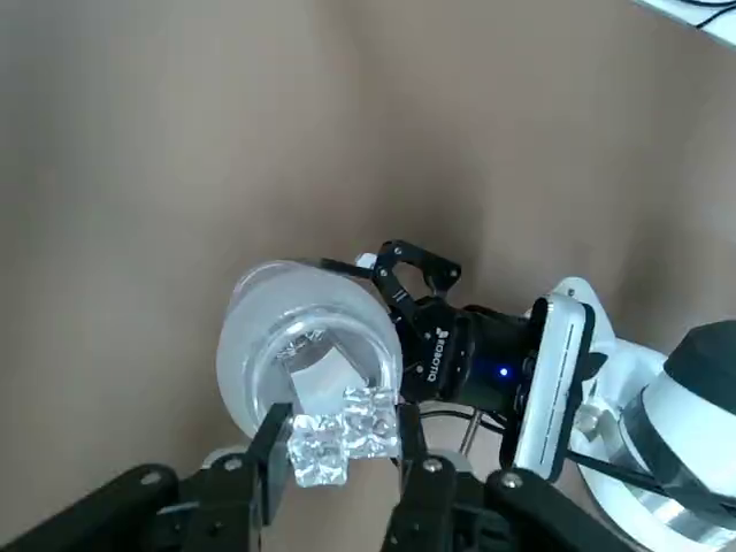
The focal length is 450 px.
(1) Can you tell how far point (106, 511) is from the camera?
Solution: It's 91 mm away.
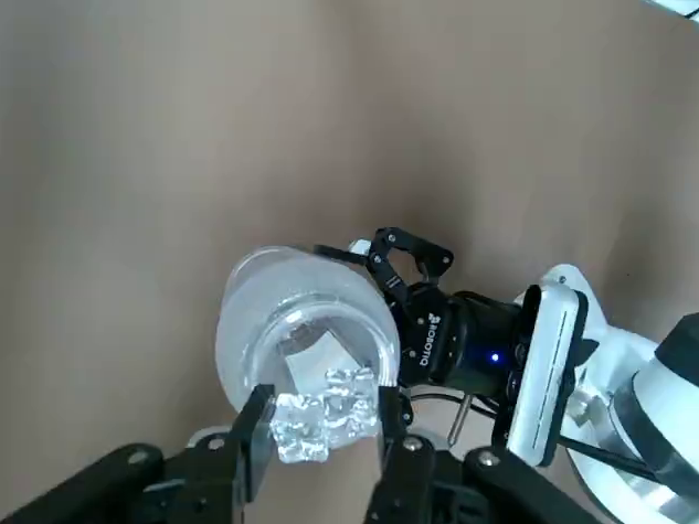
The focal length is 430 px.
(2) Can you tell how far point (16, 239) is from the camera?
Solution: It's 343 mm away.
